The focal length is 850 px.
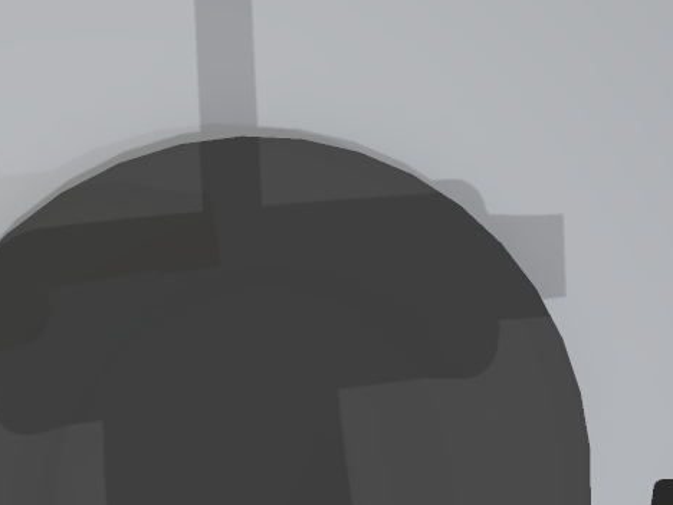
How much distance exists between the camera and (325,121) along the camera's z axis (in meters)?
0.277

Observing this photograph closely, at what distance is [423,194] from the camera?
270 mm

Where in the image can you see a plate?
(248,379)

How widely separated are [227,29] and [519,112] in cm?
10.4

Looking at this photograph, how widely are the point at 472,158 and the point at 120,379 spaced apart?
136mm

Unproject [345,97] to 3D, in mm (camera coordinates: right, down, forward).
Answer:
(3, -51, 279)

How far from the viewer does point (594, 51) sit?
0.303 m

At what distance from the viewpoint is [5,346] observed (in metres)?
0.239

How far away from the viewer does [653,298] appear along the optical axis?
306mm

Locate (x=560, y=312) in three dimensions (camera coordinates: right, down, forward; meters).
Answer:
(0.077, 0.021, 0.296)

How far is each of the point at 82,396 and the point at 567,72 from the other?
0.195 m

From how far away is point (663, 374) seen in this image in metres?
0.306

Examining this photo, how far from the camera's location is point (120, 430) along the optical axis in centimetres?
25.4

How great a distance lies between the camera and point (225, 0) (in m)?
0.269
